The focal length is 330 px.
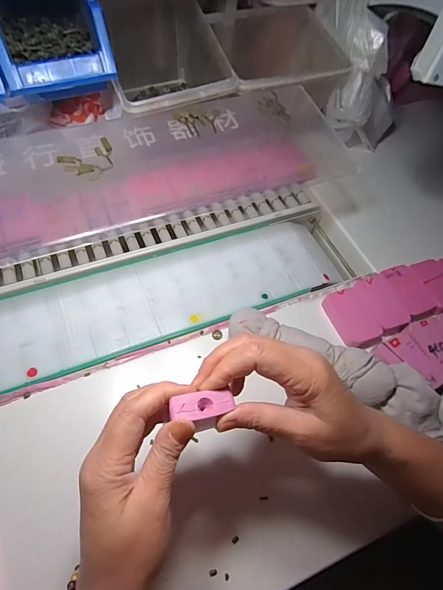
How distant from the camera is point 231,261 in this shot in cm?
44.7

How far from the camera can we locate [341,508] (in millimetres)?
304

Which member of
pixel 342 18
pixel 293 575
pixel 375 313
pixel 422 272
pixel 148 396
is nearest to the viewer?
pixel 148 396

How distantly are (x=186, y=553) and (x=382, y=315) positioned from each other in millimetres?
342

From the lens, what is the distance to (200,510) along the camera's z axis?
0.30 m

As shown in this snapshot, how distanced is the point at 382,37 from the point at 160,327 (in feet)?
1.72

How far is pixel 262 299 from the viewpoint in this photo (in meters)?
0.42

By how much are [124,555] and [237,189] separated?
47.2 cm

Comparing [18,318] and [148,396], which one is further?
[18,318]

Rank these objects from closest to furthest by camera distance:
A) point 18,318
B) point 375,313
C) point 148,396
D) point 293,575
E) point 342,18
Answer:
point 148,396 < point 293,575 < point 18,318 < point 375,313 < point 342,18

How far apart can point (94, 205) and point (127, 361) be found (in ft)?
0.75

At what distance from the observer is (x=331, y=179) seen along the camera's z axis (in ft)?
1.85

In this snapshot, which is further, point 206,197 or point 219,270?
point 206,197

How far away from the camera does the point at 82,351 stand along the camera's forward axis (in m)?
0.36

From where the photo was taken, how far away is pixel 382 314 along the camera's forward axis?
1.387ft

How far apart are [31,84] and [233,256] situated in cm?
30.8

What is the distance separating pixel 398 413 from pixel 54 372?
0.37m

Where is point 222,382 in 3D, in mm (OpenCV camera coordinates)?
(0, 59, 215)

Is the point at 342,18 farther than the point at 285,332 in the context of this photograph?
Yes

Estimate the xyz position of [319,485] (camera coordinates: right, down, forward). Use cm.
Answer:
(9.5, 18.7, 31.5)

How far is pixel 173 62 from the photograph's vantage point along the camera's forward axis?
22.87 inches

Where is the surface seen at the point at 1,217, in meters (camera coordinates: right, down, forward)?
(-0.289, -0.101, 0.415)

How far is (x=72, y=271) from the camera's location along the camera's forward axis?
0.42 meters
